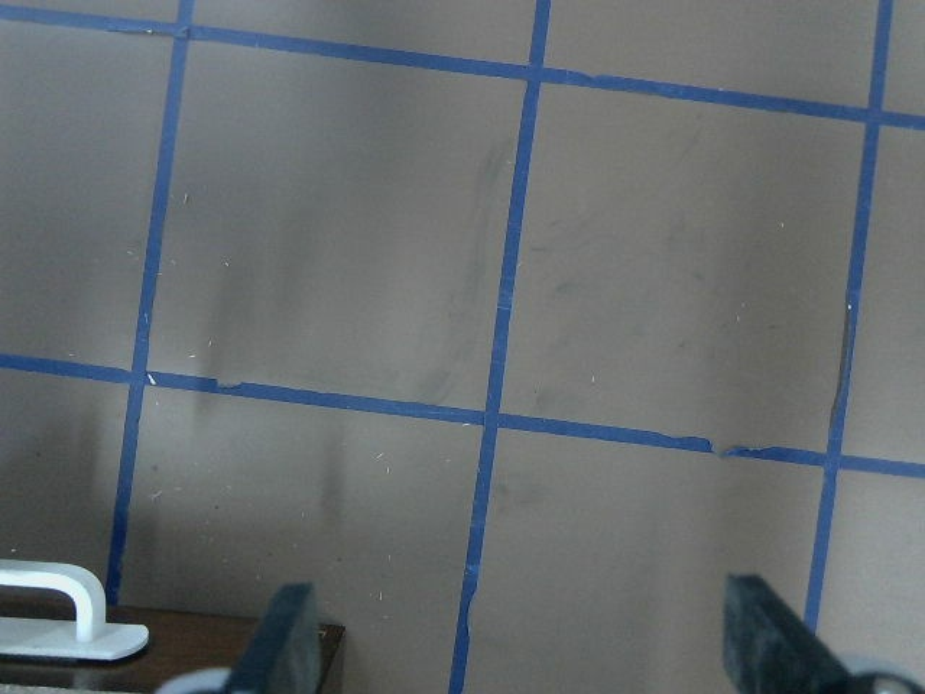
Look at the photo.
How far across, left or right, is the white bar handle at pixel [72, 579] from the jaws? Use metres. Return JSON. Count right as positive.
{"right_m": -0.208}
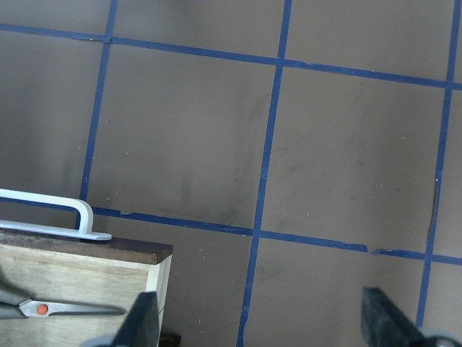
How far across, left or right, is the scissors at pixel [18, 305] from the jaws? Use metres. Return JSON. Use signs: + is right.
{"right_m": -0.227}
